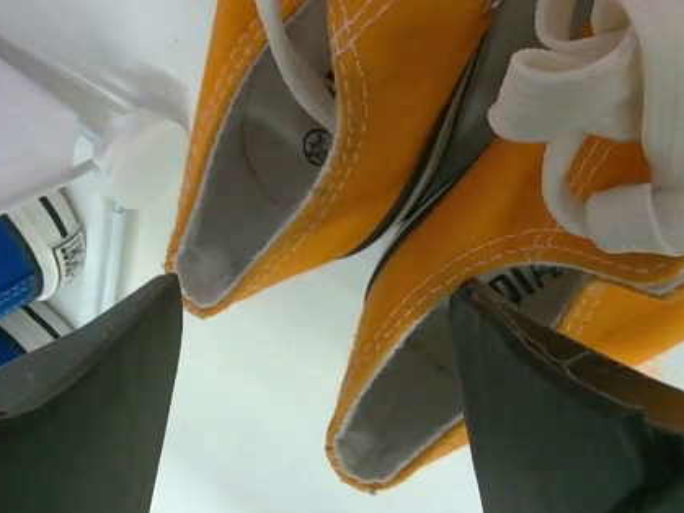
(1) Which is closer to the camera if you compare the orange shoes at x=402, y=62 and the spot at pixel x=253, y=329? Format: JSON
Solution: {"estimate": "orange shoes at x=402, y=62"}
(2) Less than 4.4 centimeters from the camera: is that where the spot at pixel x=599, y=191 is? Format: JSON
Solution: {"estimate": false}
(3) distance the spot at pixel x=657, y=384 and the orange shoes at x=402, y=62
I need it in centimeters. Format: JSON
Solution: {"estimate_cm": 7.0}
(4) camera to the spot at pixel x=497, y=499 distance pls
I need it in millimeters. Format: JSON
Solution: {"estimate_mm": 115}
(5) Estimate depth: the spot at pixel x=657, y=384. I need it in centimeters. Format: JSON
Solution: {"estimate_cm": 8.8}
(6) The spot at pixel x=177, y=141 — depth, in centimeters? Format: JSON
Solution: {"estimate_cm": 22.5}
